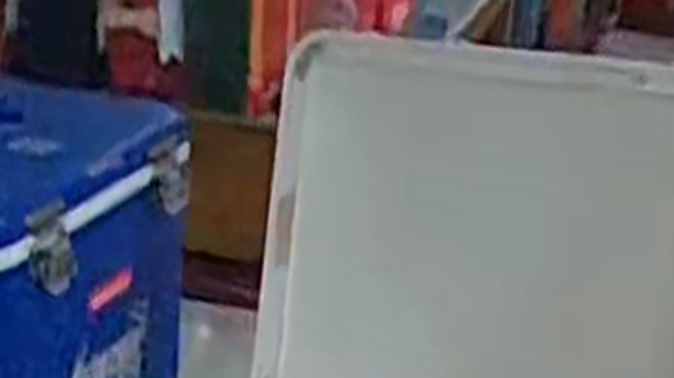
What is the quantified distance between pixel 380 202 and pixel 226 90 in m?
0.98

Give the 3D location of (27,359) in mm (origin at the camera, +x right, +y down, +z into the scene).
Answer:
(-238, 132, 1149)

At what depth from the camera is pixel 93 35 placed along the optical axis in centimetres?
234.0

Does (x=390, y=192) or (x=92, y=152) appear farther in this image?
(x=390, y=192)

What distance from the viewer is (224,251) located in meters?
2.66

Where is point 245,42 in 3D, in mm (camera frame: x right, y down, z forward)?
(-128, -206, 2124)

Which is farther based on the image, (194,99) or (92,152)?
(194,99)

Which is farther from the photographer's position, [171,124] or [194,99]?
[194,99]

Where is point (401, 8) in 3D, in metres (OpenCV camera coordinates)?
(0.101, -0.279, 2.328)

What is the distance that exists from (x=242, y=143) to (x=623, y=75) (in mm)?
1369

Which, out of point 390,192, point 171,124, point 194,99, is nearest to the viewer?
point 171,124

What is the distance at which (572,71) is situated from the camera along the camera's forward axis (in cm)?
114.3

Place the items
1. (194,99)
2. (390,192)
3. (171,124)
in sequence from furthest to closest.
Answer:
1. (194,99)
2. (390,192)
3. (171,124)

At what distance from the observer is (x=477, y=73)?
116.6 centimetres

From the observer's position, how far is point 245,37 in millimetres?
2123

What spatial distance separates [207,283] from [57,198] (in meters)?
1.73

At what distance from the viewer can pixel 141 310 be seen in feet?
3.81

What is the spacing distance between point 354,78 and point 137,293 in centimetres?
23.4

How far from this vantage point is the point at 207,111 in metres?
2.35

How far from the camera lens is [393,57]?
1.12 metres

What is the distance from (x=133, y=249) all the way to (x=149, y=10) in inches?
44.67

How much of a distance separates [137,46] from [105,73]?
5.20 inches

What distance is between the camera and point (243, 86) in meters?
2.25
